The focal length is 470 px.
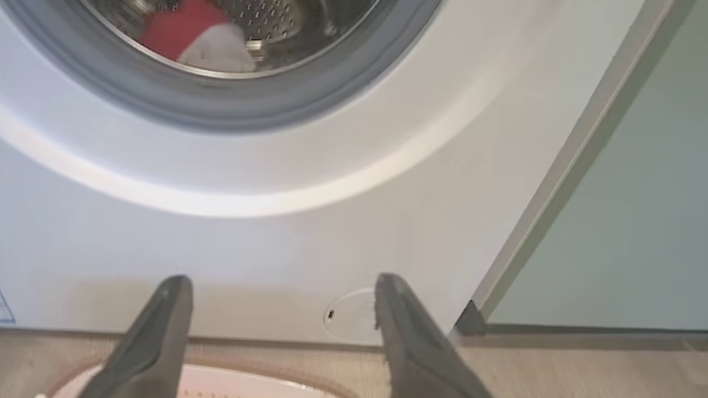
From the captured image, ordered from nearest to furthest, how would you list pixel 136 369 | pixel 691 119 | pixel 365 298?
pixel 136 369, pixel 691 119, pixel 365 298

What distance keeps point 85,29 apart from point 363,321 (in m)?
0.416

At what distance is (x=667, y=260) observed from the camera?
56.1cm

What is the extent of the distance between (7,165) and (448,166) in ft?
1.248

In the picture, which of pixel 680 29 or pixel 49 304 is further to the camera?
pixel 49 304

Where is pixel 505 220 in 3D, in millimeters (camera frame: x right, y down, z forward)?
(146, 22, 476)

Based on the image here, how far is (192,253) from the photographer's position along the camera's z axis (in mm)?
459

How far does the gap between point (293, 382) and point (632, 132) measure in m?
0.367

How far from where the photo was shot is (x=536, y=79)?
0.380m

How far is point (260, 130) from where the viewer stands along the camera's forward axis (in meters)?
0.405

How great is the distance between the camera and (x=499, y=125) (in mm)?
403

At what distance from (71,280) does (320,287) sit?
0.269 m

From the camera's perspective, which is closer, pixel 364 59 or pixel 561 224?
pixel 364 59

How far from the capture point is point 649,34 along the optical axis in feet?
1.269

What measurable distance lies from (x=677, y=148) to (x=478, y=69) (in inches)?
8.36

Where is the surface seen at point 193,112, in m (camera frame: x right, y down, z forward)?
(-0.134, -0.072, 0.383)

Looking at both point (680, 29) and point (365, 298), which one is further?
point (365, 298)

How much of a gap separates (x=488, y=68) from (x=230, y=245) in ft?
0.918

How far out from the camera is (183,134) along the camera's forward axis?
392mm

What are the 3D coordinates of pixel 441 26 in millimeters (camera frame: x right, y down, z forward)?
(63, -127, 365)

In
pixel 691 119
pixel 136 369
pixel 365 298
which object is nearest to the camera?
pixel 136 369

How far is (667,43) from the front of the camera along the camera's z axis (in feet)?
1.258

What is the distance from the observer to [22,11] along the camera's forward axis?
0.310 meters
